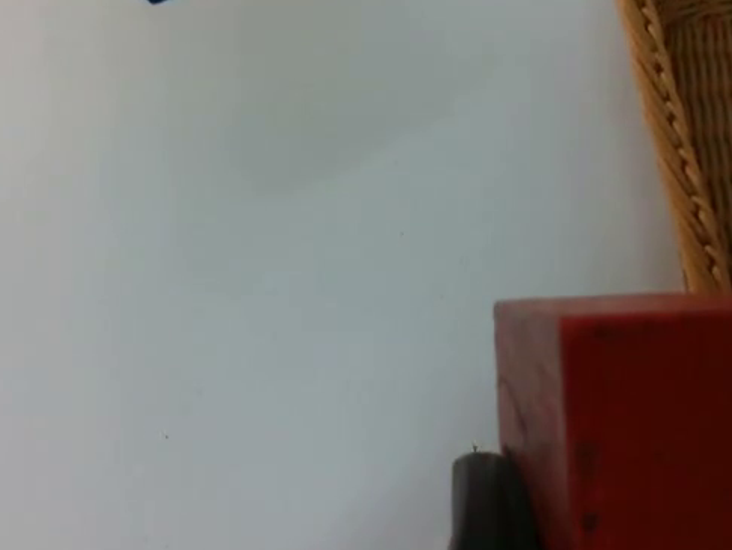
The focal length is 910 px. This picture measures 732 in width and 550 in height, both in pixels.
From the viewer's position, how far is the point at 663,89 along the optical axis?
395 millimetres

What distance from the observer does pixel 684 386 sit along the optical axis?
8.3cm

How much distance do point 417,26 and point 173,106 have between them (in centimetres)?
13.7

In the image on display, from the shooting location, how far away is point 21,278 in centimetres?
42.4

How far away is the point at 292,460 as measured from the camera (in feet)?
1.26

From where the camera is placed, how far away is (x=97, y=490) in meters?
0.38

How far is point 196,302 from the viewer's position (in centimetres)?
41.8

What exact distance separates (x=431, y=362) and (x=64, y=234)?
18.3cm

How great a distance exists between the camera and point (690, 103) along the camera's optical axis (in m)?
0.46

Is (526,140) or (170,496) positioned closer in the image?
(170,496)

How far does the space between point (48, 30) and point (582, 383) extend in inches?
18.53

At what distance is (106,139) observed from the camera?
1.507 ft

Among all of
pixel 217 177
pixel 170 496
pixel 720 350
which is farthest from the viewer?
pixel 217 177

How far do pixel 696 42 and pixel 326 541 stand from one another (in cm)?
30.8

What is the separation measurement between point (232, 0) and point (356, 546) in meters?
0.30

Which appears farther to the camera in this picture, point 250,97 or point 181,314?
point 250,97

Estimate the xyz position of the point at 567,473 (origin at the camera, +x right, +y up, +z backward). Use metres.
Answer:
(0.018, -0.018, -0.083)

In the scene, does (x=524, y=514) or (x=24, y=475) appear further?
(x=24, y=475)

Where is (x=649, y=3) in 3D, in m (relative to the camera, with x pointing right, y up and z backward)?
(0.127, 0.122, -0.415)

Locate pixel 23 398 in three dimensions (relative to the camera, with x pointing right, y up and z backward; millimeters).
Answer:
(-147, -53, -397)

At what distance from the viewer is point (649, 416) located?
8.3cm

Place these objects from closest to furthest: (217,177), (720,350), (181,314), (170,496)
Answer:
(720,350), (170,496), (181,314), (217,177)

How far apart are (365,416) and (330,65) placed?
0.19 meters
